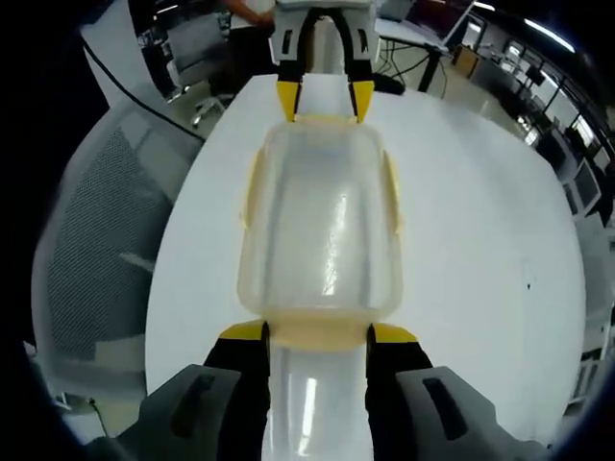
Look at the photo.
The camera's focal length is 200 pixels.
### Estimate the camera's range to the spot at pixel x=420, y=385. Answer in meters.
0.046 m

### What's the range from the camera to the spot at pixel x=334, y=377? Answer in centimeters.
16.7 cm

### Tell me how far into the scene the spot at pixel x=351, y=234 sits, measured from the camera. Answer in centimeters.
16.8 cm

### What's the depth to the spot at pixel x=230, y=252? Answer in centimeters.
21.7 cm

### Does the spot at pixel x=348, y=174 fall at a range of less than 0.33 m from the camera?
yes

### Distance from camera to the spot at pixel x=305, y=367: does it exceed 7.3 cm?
yes

